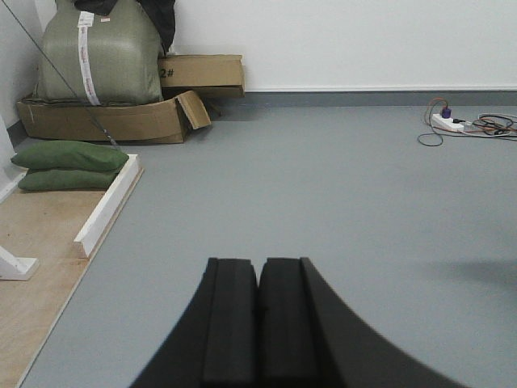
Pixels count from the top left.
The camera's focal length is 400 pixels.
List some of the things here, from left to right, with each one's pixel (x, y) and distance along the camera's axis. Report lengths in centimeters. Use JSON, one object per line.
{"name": "plywood board", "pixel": [44, 225], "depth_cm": 161.8}
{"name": "green sandbag", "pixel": [53, 179], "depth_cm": 180.9}
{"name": "green sandbag", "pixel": [69, 154], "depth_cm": 177.8}
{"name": "white wooden frame", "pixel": [94, 231], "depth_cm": 149.9}
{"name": "green sandbag", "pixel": [124, 45], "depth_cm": 207.1}
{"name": "cardboard box", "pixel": [170, 120], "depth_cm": 220.0}
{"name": "cardboard box", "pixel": [210, 76], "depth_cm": 234.8}
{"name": "white power strip", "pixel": [437, 120], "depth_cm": 243.3}

